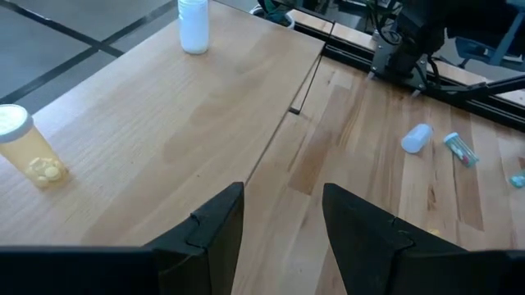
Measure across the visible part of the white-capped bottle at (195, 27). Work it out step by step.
Real size ~ 3.2 cm
Endpoints: (179, 27), (208, 27)
Size in pixels = 208 - 179 = 29 px
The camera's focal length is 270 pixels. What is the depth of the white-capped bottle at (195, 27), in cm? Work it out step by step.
Depth = focal length * real size / size in pixels = 270 * 3.2 / 29 = 29.8 cm
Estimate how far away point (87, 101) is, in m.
0.250
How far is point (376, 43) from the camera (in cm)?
67.9
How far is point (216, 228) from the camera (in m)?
0.067
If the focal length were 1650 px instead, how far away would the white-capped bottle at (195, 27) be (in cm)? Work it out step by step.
Depth = focal length * real size / size in pixels = 1650 * 3.2 / 29 = 182.1 cm
